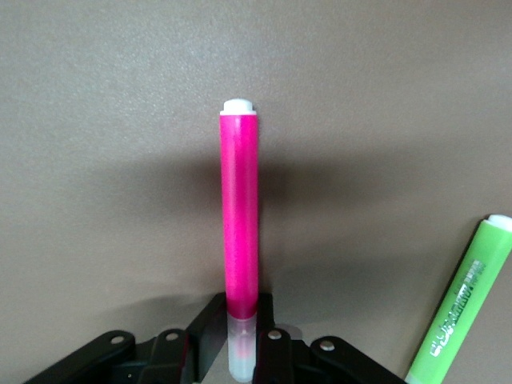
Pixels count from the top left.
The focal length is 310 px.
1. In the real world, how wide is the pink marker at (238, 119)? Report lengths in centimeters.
Looks like 1.5 cm.
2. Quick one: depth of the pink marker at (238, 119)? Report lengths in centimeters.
I'd say 12.2 cm.
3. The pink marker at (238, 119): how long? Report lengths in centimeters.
Maybe 9.9 cm.
